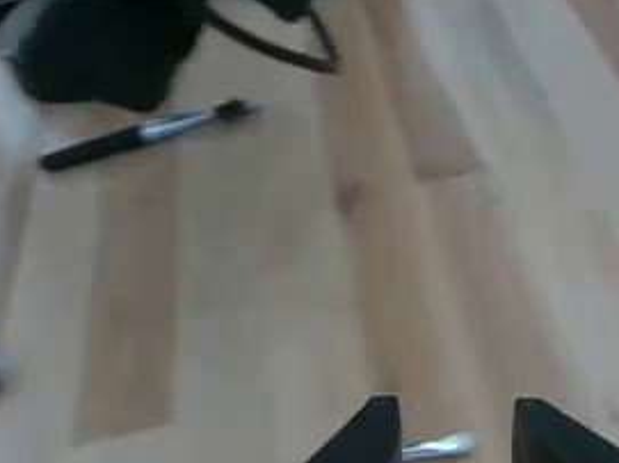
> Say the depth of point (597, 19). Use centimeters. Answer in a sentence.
Point (597, 19) appears at a camera distance of 46.8cm.
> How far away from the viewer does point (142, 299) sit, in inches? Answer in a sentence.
Point (142, 299) lies at roughly 15.0in from the camera.
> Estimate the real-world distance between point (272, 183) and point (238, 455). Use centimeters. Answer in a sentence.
The straight-line distance between point (272, 183) and point (238, 455) is 16.7cm.
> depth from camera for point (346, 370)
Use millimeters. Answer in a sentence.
The camera sees point (346, 370) at a depth of 323mm.
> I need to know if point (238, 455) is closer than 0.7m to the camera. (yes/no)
yes
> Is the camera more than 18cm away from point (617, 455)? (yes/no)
no
